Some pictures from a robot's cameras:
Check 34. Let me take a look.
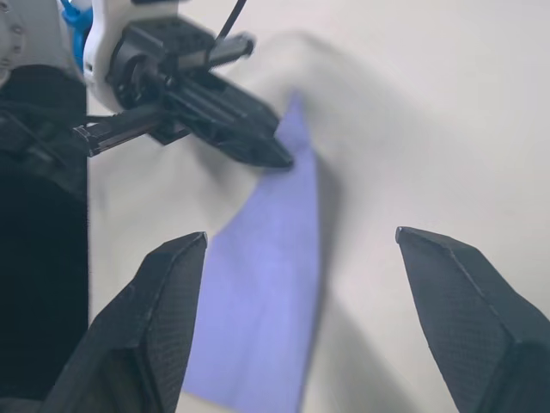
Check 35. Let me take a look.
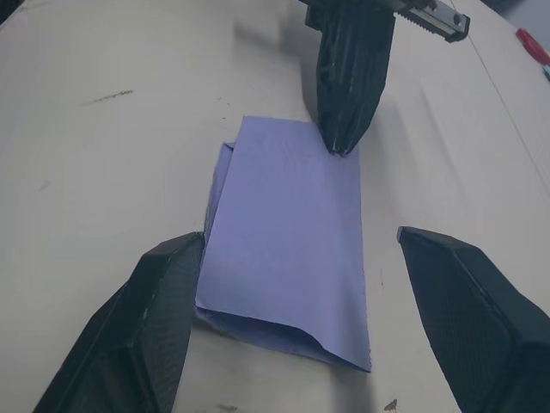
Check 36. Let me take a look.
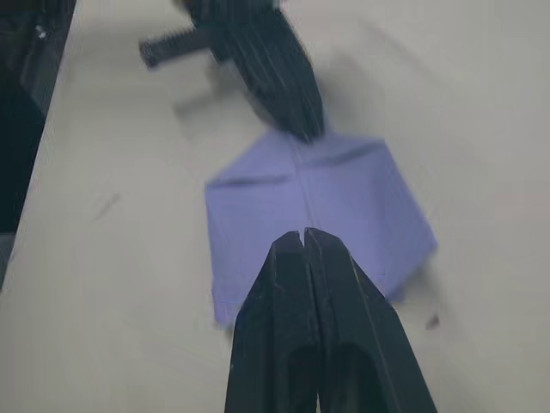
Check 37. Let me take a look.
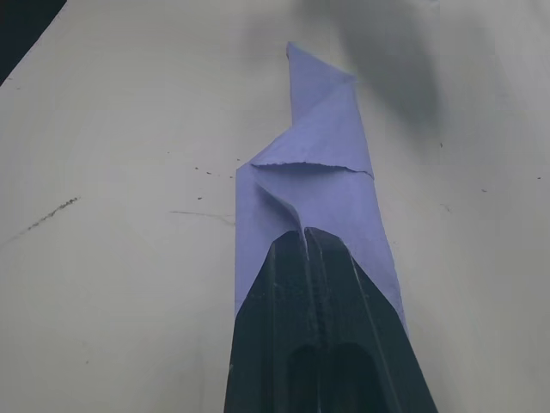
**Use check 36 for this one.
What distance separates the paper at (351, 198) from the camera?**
167mm

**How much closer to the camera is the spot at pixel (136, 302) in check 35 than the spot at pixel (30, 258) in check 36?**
92mm

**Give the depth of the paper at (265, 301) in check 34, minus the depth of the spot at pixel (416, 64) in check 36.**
-67mm

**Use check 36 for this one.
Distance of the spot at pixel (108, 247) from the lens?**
161mm

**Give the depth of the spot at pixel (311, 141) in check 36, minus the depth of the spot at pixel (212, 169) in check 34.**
-45mm

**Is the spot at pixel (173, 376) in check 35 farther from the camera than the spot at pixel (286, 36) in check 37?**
no

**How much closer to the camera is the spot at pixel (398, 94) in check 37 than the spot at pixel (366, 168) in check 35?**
41mm

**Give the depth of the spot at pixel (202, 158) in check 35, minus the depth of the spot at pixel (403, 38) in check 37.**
-29mm

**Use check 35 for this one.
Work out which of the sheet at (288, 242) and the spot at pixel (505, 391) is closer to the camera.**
the spot at pixel (505, 391)

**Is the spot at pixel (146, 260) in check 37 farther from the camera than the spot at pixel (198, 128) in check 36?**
no

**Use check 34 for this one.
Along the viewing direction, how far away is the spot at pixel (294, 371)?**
141mm

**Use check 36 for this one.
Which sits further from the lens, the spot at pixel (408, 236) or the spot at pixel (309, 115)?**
the spot at pixel (309, 115)

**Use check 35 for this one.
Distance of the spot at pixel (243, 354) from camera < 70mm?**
no

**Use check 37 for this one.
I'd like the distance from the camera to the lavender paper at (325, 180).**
115mm

